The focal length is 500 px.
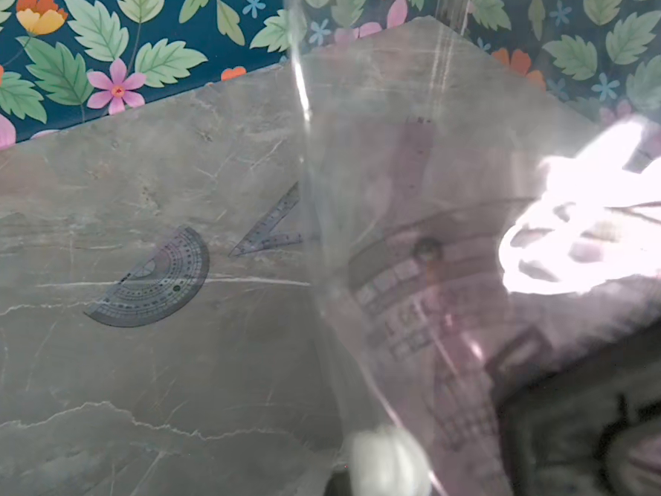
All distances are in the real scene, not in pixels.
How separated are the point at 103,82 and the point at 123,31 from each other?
5.5cm

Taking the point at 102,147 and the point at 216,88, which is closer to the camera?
the point at 102,147

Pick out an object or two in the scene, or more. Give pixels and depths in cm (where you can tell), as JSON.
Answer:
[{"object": "grey semicircular protractor", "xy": [159, 280], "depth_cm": 39.2}, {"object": "grey set square", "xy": [271, 233], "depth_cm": 42.5}, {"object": "pink-tinted graduated ruler", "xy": [433, 355]}, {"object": "white round snap", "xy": [387, 474], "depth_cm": 9.0}]

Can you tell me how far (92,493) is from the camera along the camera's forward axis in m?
0.300

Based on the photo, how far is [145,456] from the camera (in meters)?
0.312

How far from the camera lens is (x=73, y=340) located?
0.360 m

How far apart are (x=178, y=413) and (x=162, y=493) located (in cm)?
4.4

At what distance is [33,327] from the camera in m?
0.365

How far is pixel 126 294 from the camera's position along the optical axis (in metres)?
0.384

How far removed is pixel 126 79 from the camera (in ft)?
1.747

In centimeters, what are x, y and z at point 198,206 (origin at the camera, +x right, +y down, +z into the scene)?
(-11.5, -3.5, 44.2)

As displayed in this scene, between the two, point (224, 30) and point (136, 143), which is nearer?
point (136, 143)

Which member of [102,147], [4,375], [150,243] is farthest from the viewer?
[102,147]

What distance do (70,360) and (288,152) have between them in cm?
24.8

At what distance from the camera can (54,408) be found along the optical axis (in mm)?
331

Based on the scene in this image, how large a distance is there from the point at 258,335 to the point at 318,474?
99 mm

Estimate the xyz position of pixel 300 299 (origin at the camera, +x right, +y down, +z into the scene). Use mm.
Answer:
(-22, 36, 385)

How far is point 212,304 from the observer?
1.247ft
